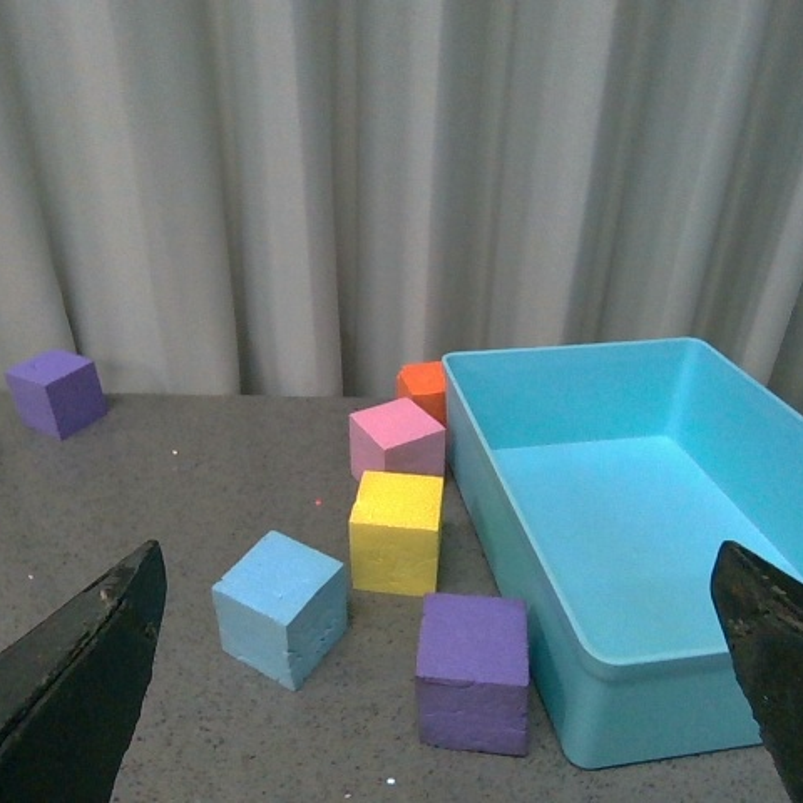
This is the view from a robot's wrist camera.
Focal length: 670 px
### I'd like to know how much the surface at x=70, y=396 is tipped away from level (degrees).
83°

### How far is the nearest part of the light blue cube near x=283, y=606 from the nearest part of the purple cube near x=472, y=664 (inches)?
2.1 inches

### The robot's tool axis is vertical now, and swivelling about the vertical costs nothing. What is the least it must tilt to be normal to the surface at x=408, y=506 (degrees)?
1°

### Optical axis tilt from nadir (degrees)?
60°

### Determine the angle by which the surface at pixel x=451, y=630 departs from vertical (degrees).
89°

